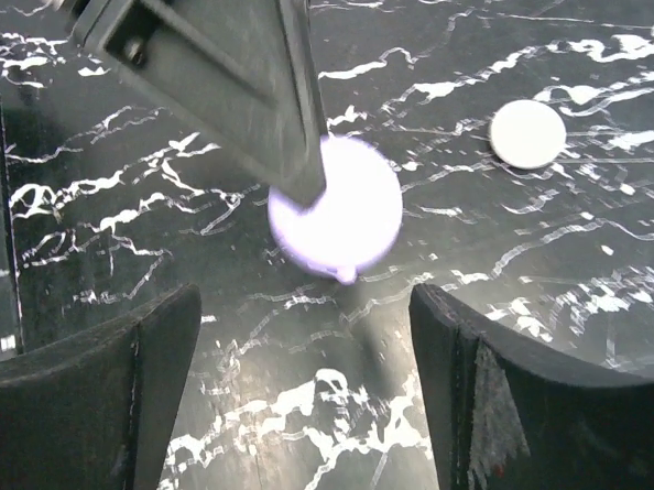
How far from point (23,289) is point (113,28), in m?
0.273 m
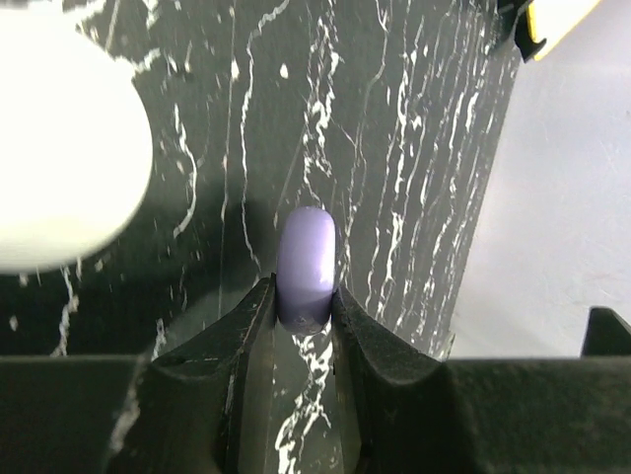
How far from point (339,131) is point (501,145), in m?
0.543 m
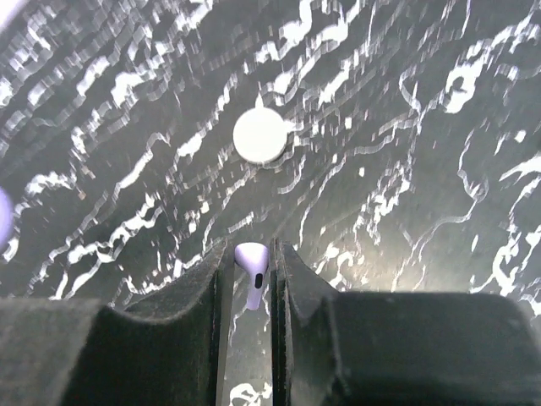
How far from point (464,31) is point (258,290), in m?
0.306 m
